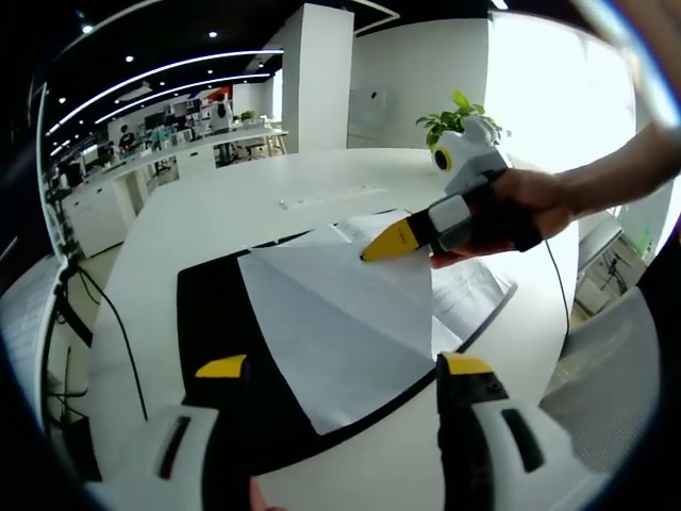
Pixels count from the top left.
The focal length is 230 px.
Is the surface at (277, 357) nearer to the point the photo was taken from than the surface at (452, 276)? Format: JSON
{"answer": true}
What's the distance to the surface at (300, 345) from the camera position? Measure in centimetres. No need to be exact. Format: JSON
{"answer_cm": 22}
Which is at less depth: the surface at (223, 95) or the surface at (152, 256)? Format: JSON
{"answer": "surface at (152, 256)"}
What distance is the surface at (160, 342) from the camera at? Measure in centimetres. No need to be exact. Format: JSON
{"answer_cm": 20}
